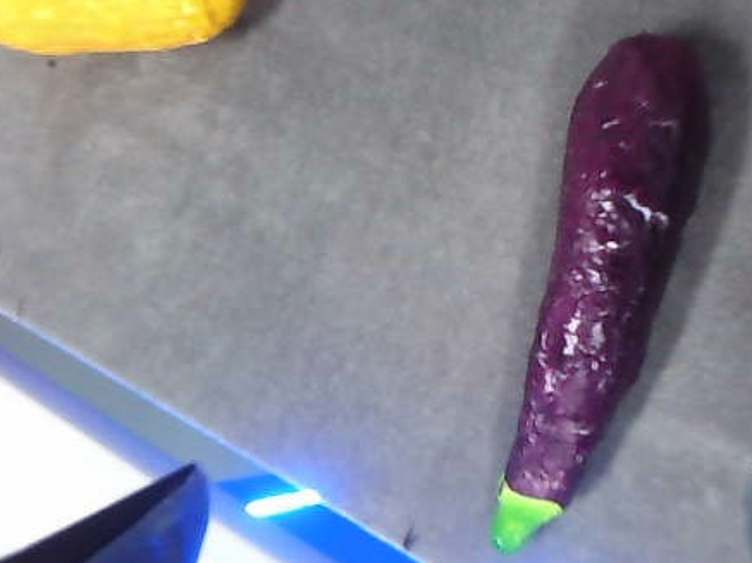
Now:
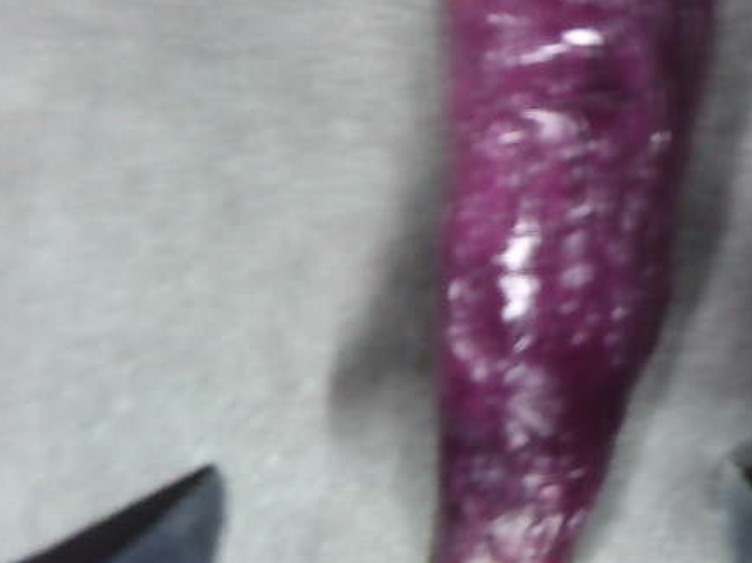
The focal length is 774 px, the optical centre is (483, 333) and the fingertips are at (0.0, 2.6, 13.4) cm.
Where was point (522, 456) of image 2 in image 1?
[561, 419]
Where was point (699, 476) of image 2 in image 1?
[650, 457]
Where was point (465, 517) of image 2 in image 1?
[529, 445]
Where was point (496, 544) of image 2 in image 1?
[541, 461]
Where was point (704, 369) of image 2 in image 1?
[661, 401]
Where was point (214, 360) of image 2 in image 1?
[406, 351]
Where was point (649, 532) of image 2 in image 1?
[621, 484]
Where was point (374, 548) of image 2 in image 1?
[472, 469]
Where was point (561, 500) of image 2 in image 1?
[576, 445]
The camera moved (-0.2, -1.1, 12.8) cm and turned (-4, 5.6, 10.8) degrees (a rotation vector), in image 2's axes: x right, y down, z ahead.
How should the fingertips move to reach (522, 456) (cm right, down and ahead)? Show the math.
In image 1: (561, 419)
Lens distortion: small
With the camera's turn undone = (561, 419) rotated by (4, -5.6, -10.8) degrees = (495, 356)
Shift in y = 356 − 456 = -100 px
Pixels from centre = 356 − 333 = 23 px
Depth = (focal length × move down − pixels from centre × move ahead) / shift = (774 × (-1.1) − 23 × 12.8) / (-100) = (-851.4 − 294.4) / (-100) = -1145.8 / (-100) = 11.5 cm
Right of the camera = (x − centre x) × depth / focal length = (522 − 483) × 11.5 / 774 = 0.6 cm
Down from the camera = (y − centre y) × depth / focal length = (456 − 333) × 11.5 / 774 = 1.8 cm
Offset = (right, down, depth) − fingertips = (0.6, 1.8, 11.5) − (0.0, 2.6, 13.4) = (0.6, -0.8, -1.9) cm
Between the fingers? maybe
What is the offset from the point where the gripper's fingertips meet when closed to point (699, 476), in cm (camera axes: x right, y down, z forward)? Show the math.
In image 1: (650, 457)
Lens distortion: small
With the camera's turn undone = (650, 457) rotated by (4, -5.6, -10.8) degrees = (586, 375)
Shift in x = 586 − 699 = -113 px
Pixels from centre = 586 − 483 = 103 px
Depth = (focal length × move right − pixels from centre × move ahead) / shift = (774 × (-0.2) − 103 × 12.8) / (-113) = (-154.8 − 1318.4) / (-113) = -1473.2 / (-113) = 13.0 cm
Right of the camera = (x − centre x) × depth / focal length = (699 − 483) × 13.0 / 774 = 3.6 cm
Down from the camera = (y − centre y) × depth / focal length = (476 − 333) × 13.0 / 774 = 2.4 cm
Offset = (right, down, depth) − fingertips = (3.6, 2.4, 13.0) − (0.0, 2.6, 13.4) = (3.6, -0.2, -0.4) cm
Between the fingers? maybe
